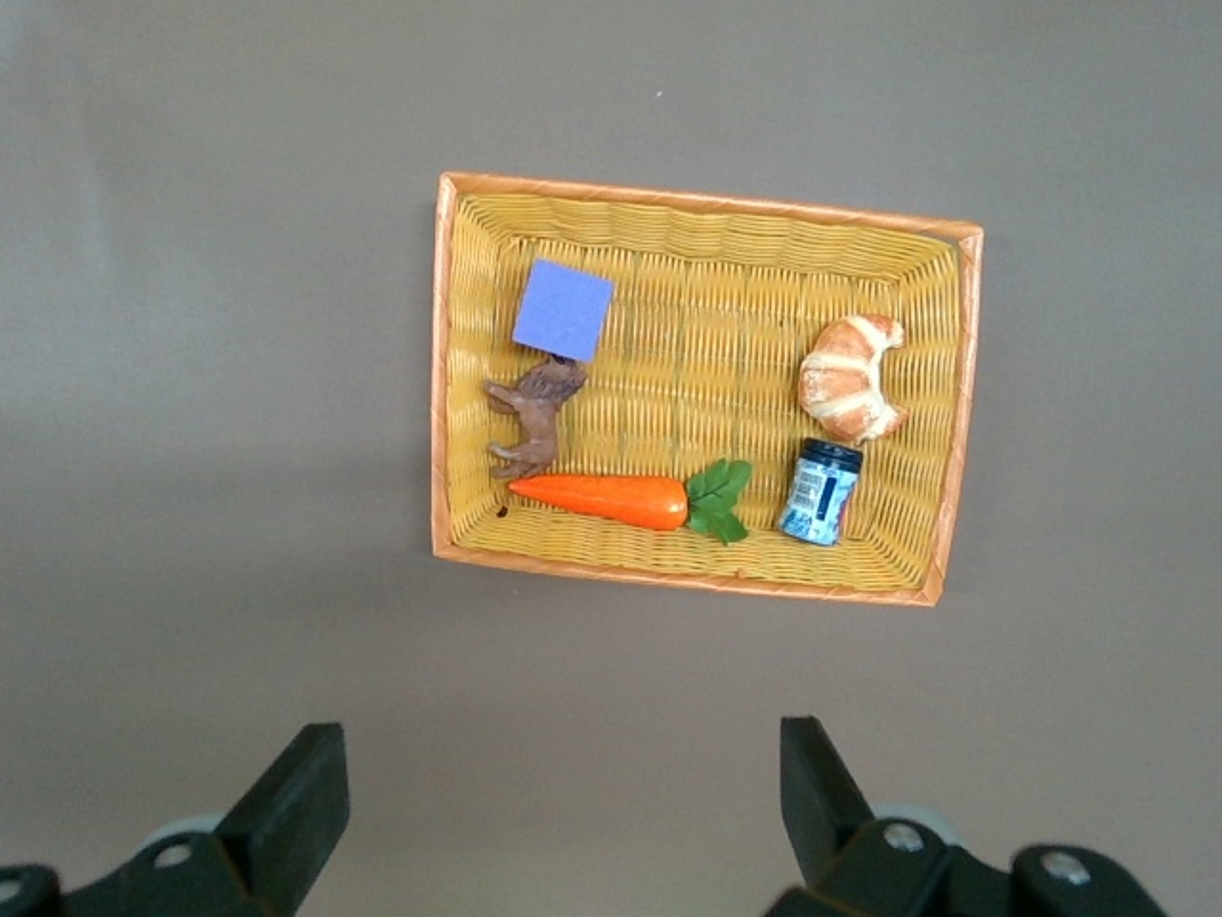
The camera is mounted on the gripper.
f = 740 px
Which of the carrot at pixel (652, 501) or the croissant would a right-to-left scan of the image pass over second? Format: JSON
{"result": "the carrot"}

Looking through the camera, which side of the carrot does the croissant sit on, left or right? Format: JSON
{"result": "right"}

